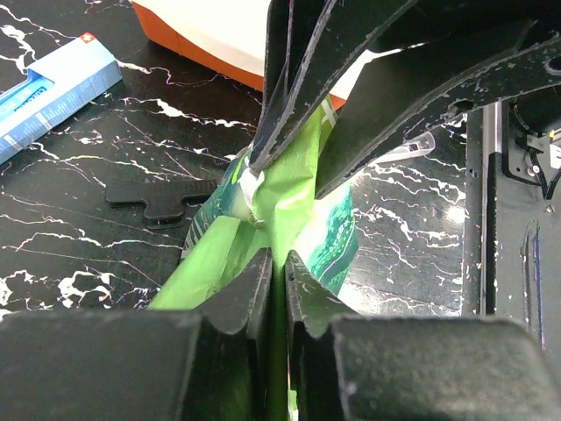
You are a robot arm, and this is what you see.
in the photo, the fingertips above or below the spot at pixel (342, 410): above
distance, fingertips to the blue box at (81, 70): 0.277 m
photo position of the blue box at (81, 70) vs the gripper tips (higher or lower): higher
